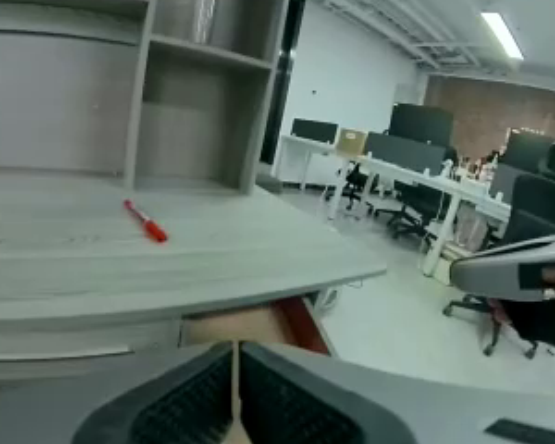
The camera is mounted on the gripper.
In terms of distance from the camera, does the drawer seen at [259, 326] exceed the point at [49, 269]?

Yes.

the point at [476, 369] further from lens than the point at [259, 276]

Yes.

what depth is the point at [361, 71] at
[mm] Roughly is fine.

Roughly 4027 millimeters.

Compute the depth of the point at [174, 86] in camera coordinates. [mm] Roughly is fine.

Roughly 532 millimeters.

